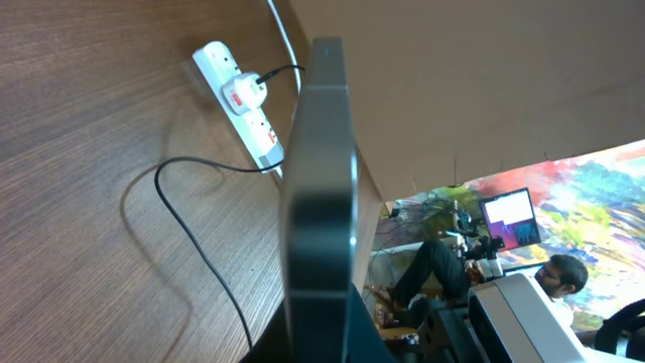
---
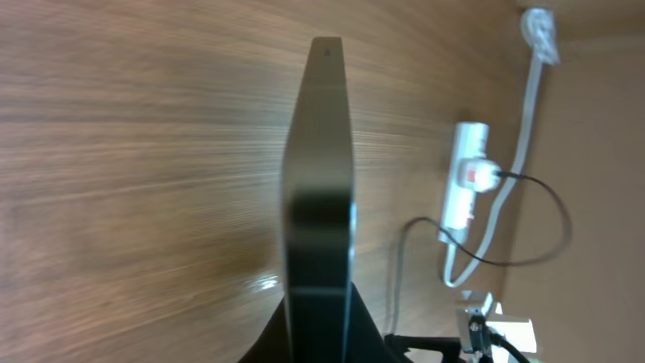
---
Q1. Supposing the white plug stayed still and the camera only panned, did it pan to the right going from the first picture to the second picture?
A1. No

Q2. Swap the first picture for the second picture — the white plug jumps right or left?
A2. Right

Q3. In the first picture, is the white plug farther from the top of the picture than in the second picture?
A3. No

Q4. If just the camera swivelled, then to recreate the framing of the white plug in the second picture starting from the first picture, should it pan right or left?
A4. Left

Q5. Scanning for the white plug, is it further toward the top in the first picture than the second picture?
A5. Yes

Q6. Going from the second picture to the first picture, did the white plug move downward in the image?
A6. No

